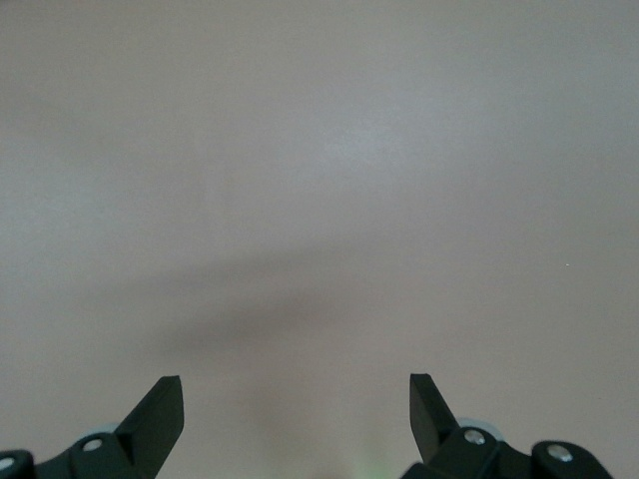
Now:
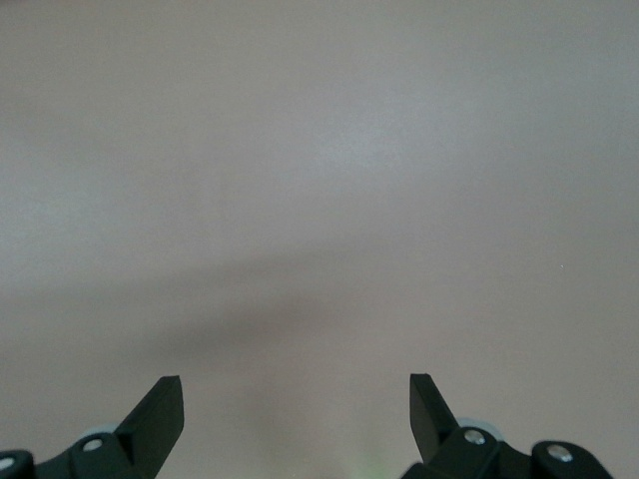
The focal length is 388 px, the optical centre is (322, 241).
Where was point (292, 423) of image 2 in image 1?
[294, 420]
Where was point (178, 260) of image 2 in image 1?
[181, 257]
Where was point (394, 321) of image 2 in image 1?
[398, 320]
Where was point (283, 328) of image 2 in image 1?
[286, 326]
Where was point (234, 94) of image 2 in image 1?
[239, 90]
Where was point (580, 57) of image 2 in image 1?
[588, 56]
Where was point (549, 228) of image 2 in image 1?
[554, 227]
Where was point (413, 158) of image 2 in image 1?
[419, 156]
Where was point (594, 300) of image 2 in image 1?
[599, 301]
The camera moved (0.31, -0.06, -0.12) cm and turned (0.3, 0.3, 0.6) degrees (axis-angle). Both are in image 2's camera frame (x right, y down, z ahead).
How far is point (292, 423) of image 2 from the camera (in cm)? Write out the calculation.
Match in image 1: (294, 420)
Lens distortion: small
With the camera's turn undone = (294, 420) rotated by (-0.3, -0.3, -0.6) degrees = (294, 423)
Disparity in x = 294 - 292 = 2 px, too small to triangulate
Depth: about 69.3 cm
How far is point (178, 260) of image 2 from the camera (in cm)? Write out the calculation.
Match in image 1: (181, 257)
Lens distortion: small
With the camera's turn undone = (181, 257) rotated by (-0.3, -0.3, -0.6) degrees = (179, 261)
Disparity in x = 179 - 178 = 1 px, too small to triangulate
Depth: about 66.0 cm
